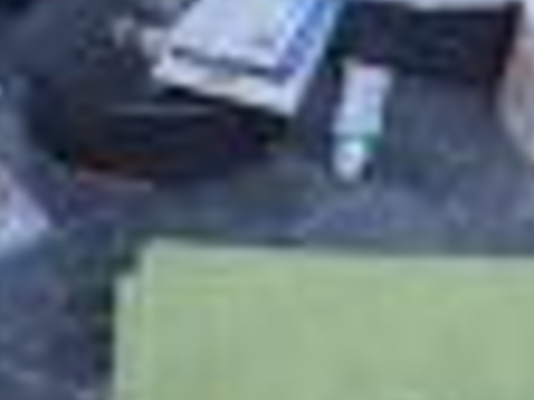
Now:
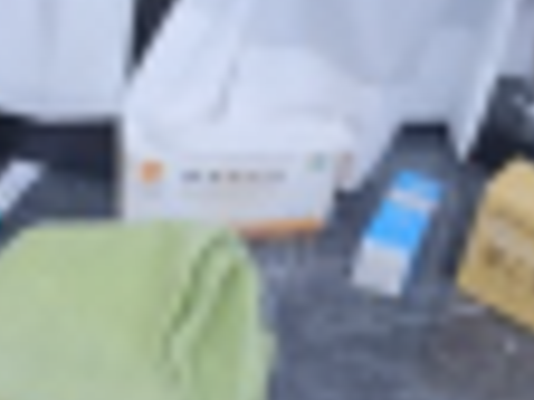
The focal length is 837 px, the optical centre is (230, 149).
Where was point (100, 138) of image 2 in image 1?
[477, 33]
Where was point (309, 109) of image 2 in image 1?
out of view
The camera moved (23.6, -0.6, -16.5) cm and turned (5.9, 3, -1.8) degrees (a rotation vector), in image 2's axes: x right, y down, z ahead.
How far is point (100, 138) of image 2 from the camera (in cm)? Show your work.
Same point in image 1: (477, 33)
Lens distortion: too large to triangulate
Depth by eye ≈ 68.0 cm
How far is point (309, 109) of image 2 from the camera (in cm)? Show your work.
Same point in image 1: out of view, so can't triangulate
Depth by eye ≈ 68.6 cm
